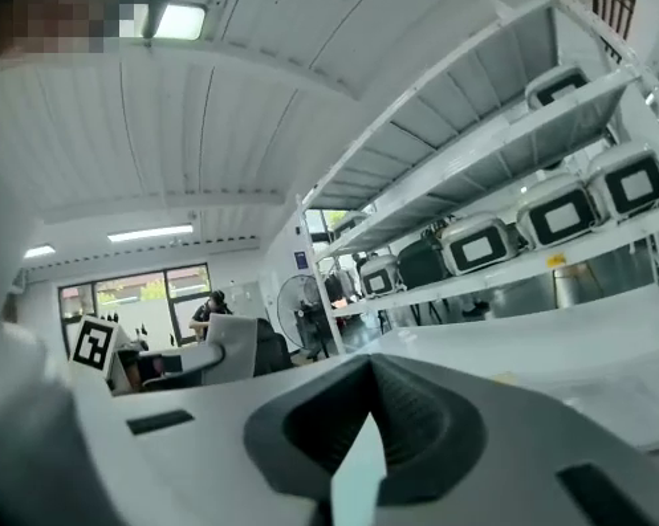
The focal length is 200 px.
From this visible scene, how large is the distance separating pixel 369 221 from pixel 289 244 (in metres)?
4.081

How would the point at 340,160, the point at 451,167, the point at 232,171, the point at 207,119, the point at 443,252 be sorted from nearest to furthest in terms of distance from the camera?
the point at 451,167, the point at 443,252, the point at 340,160, the point at 207,119, the point at 232,171

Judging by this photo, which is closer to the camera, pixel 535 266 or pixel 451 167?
pixel 535 266

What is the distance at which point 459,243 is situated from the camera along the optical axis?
0.784m

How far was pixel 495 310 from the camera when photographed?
2.006 m

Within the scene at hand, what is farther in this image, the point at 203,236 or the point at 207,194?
the point at 203,236

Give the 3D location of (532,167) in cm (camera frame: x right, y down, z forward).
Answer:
(106.8, -51.9, 66.3)

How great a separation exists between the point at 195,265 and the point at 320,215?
3.398 meters

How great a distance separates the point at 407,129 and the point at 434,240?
25.49 inches

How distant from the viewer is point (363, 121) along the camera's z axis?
1716 mm

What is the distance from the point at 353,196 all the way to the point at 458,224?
1007mm

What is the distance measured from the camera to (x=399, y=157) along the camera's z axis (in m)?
1.184

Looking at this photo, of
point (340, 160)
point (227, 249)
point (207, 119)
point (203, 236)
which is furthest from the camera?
point (227, 249)

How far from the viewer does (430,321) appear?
9.613ft

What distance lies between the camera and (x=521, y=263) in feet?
1.483

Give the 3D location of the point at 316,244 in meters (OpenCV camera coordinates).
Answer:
(-0.365, -0.503, 5.466)

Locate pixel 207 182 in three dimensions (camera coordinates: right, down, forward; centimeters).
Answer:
(-162.9, -102.2, 239.2)

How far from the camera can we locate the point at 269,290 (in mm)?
4280

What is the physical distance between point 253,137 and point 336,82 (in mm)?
1029

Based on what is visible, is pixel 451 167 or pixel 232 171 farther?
pixel 232 171

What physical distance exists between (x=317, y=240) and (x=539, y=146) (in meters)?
5.174

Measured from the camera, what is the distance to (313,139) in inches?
85.83

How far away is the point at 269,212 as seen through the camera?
3.626m
